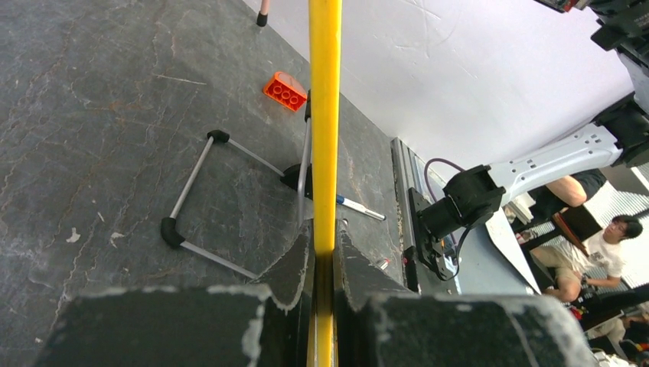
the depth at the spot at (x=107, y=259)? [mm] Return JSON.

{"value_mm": 221}

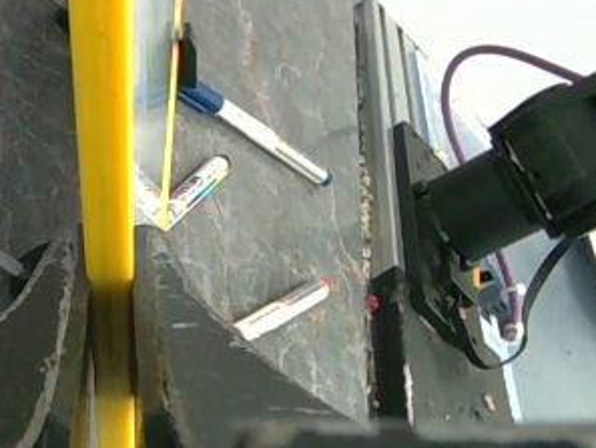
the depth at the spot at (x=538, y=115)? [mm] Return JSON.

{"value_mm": 565}

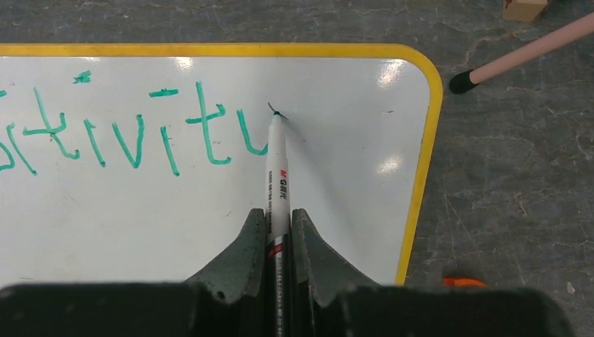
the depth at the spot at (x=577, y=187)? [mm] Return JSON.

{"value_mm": 360}

